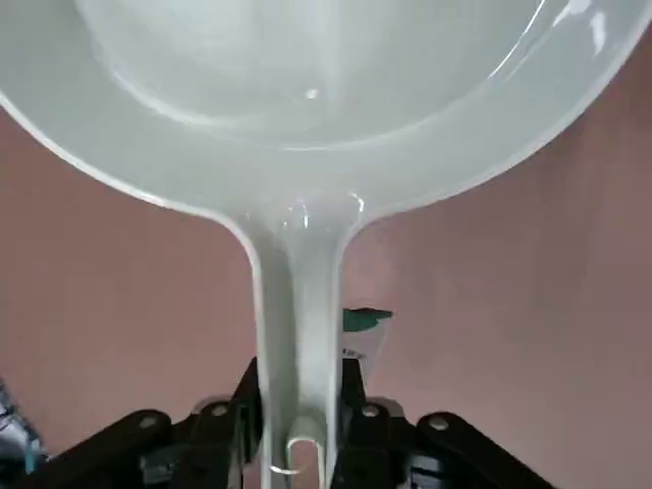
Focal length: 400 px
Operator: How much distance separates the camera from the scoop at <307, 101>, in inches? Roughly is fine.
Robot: 7 inches.
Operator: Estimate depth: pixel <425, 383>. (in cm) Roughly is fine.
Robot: 38 centimeters.
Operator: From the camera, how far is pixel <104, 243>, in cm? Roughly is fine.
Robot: 38 centimeters.
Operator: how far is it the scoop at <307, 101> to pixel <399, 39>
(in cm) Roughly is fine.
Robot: 4 centimeters.
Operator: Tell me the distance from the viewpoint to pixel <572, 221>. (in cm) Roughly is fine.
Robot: 28 centimeters.
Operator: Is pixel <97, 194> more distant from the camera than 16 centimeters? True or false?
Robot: True.
